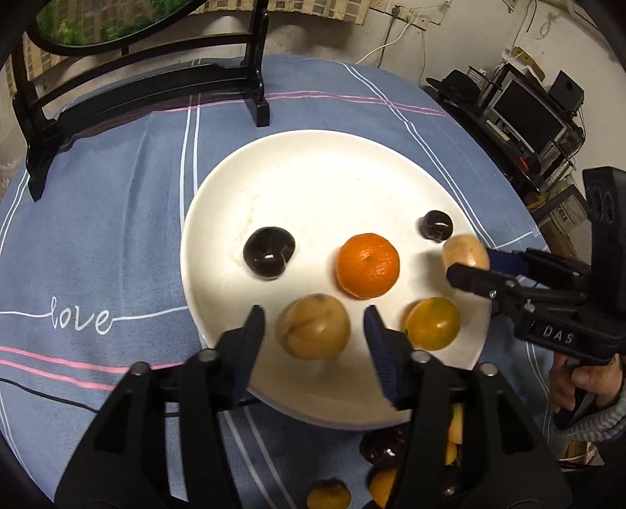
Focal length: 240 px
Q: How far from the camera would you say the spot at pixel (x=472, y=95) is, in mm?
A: Approximately 788 millimetres
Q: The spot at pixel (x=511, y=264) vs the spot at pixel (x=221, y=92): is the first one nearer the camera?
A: Yes
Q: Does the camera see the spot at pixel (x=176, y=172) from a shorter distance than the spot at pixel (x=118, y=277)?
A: No
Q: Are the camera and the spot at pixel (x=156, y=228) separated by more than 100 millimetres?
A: Yes
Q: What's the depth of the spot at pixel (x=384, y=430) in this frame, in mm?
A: Approximately 122 millimetres
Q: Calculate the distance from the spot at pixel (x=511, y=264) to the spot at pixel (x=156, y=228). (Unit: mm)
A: Approximately 294 millimetres
